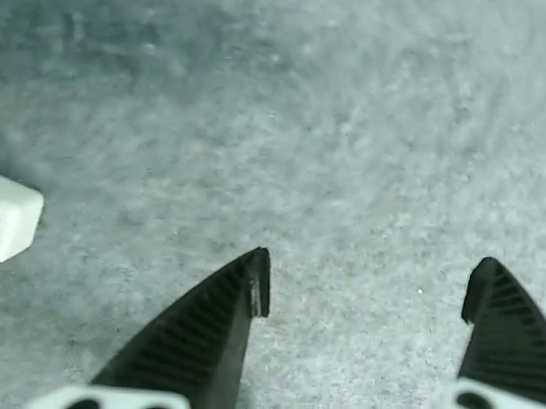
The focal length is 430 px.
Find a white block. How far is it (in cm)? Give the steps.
Pixel: (9, 216)
Opposite edges: (15, 181), (15, 254)
Span in pixels = 254 − 181 = 73 px
Actual span ≈ 3.2 cm
Depth = focal length × actual span ÷ span in pixels = 430 × 3.2 ÷ 73 = 18.8 cm
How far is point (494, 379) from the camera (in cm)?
7.9
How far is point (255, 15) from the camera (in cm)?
17.4
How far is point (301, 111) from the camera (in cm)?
18.5
